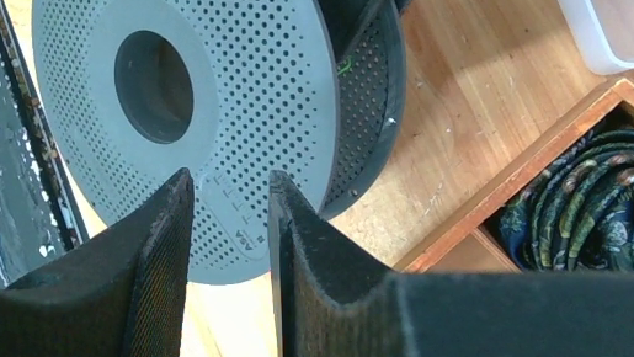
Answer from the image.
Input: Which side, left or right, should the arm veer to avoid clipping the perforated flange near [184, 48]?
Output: right
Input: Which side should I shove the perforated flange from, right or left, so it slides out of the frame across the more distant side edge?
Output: left
